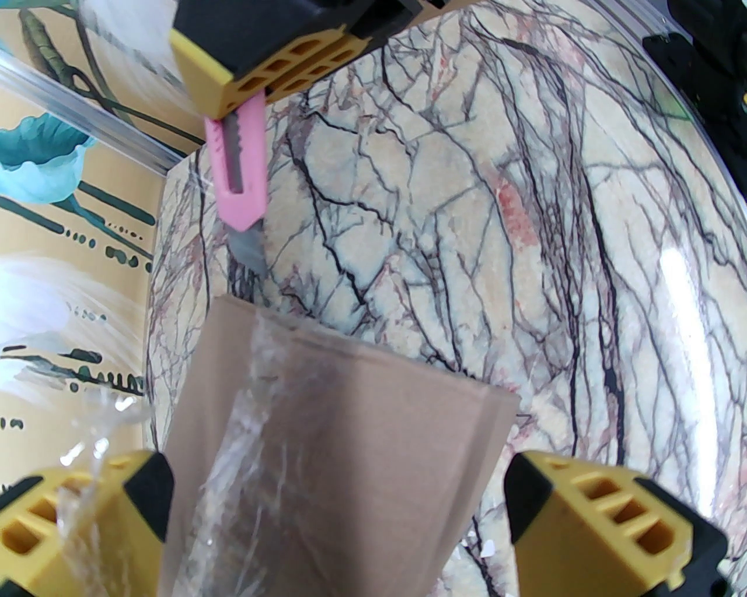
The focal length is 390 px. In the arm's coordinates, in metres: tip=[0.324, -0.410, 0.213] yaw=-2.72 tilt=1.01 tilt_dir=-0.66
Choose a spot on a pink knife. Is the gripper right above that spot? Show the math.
Pink knife: pixel (239, 175)
Where the gripper would land: (488, 433)
Error right in the picture ≈ -0.038 m
Error up in the picture ≈ 0.105 m
Picture right, in the arm's axes = (cos(yaw), sin(yaw)) = (cos(-2.72), sin(-2.72)) = (-0.912, -0.409)
Picture up, in the arm's axes = (-sin(yaw), cos(yaw)) = (0.409, -0.912)
Move = error right × picture right + error up × picture up = -0.038 × (-0.912, -0.409) + 0.105 × (0.409, -0.912) = (0.078, -0.080) m
Goal = tip + move = (0.324, -0.410) + (0.078, -0.080) = (0.402, -0.490) m
Distance to move = √(0.078² + (-0.080)²) = 0.112 m
Lined up (within 0.02 m)? 0.112 ≥ 0.02, so no
